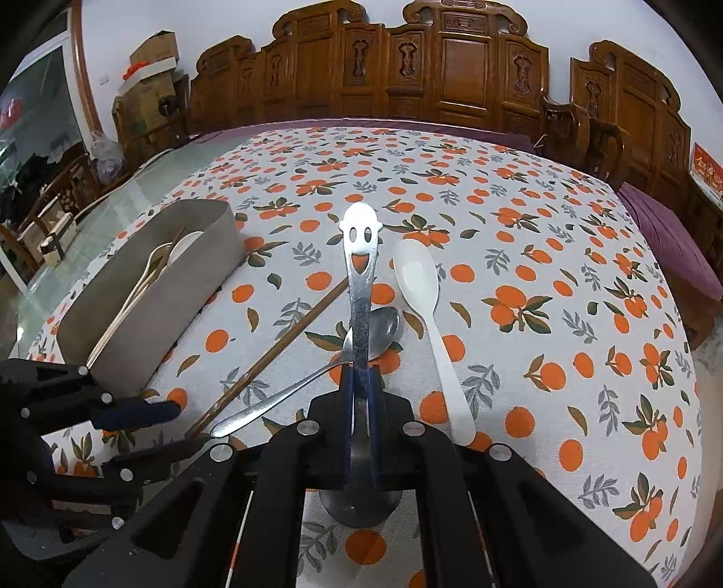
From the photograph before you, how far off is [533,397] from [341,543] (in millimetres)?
143

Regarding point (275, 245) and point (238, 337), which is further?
point (275, 245)

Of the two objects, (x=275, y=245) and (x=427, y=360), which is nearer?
(x=427, y=360)

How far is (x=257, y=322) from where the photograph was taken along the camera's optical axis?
0.202 m

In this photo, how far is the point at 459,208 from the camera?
0.932 ft

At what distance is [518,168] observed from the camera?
368 millimetres

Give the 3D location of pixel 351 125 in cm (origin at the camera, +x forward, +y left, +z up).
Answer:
(93.5, 3.2, 70.9)

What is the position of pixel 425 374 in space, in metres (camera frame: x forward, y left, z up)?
(0.166, -0.041, -0.043)

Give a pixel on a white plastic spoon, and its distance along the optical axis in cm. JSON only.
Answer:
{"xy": [429, 317], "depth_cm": 19.2}

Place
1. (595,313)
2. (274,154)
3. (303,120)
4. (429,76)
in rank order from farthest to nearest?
(303,120) → (429,76) → (274,154) → (595,313)

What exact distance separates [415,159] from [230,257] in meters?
0.311

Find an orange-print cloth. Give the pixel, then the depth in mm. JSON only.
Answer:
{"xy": [565, 281], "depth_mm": 205}

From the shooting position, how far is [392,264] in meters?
0.231

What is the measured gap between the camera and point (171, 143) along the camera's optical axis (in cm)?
132.6

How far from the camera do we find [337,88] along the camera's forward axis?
1002 mm

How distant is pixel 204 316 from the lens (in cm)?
21.0

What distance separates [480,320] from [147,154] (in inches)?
80.10

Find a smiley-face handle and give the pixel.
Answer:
(359, 253)

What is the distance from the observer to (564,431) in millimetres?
127

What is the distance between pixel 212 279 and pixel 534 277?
283 millimetres
